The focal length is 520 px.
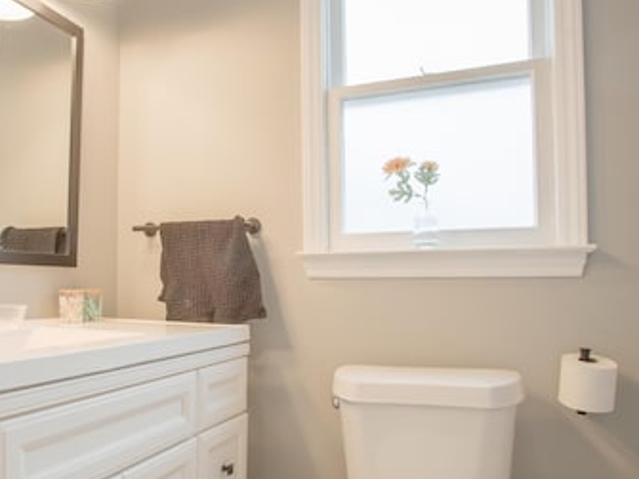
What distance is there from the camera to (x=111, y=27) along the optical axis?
195 cm

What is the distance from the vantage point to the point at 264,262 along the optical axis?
1731 mm

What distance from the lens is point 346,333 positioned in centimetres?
166

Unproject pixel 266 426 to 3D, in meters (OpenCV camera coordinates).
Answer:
(-0.18, 0.62, 1.68)

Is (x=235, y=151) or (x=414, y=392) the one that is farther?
(x=235, y=151)

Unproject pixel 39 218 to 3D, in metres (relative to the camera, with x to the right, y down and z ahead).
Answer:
(-0.89, -0.07, 1.52)

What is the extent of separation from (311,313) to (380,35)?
935mm

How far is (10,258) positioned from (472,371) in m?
1.35

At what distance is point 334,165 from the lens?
1.76 metres

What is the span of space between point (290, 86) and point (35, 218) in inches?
36.7

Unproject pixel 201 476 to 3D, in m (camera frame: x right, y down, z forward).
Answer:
(-0.30, 0.61, 1.27)

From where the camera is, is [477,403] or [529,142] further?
[529,142]

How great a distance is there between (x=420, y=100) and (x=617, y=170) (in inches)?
22.0

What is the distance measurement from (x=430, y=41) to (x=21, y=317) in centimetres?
150

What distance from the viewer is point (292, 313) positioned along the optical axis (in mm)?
1701

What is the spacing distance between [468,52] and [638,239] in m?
0.71

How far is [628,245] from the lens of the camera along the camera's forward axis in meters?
1.53

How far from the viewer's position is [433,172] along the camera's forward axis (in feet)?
5.61

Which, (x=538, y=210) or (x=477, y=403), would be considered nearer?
(x=477, y=403)

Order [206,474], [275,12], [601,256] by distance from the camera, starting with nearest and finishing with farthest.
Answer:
[206,474] → [601,256] → [275,12]

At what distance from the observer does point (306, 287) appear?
1.70m

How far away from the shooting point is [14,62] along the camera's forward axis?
144 centimetres

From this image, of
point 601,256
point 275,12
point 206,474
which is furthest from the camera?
point 275,12
